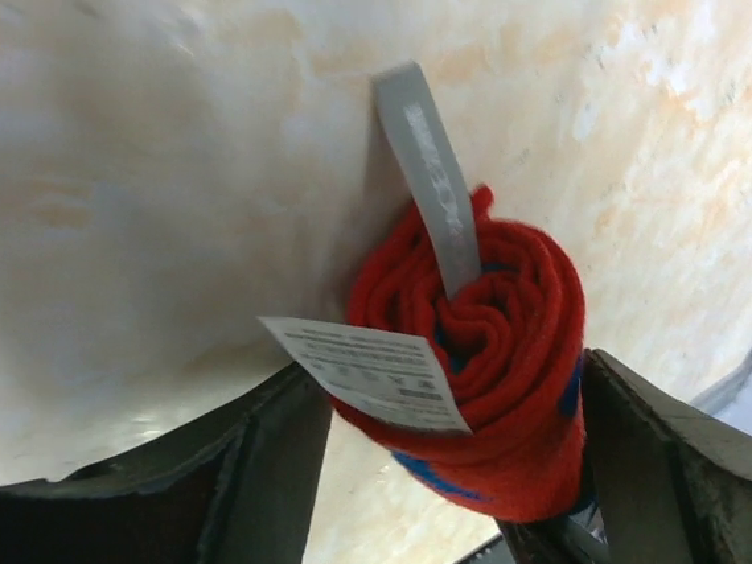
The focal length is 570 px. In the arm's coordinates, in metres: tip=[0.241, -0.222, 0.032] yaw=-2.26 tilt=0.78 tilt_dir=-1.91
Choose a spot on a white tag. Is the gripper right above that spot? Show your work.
White tag: pixel (377, 369)
Spot straight below the gripper: (393, 318)
Gap right in the image ≈ -0.029 m
Gap up in the image ≈ 0.024 m (as if seen from straight overhead; perspective puts the point's pixel below the landing spot)
Image right, in the arm's axes = (cos(yaw), sin(yaw)) = (cos(-2.26), sin(-2.26)) = (-0.636, -0.772)
Image up, in the arm's axes = (-sin(yaw), cos(yaw)) = (0.772, -0.636)
Move = gap right * image right + gap up * image up = -0.029 * (-0.636, -0.772) + 0.024 * (0.772, -0.636) = (0.037, 0.007) m
New position = tip + move = (0.241, -0.222) + (0.037, 0.007) = (0.278, -0.215) m
Distance to move = sqrt(0.037^2 + 0.007^2) = 0.038 m
Lined up (within 0.02 m)? 0.038 >= 0.02, so no
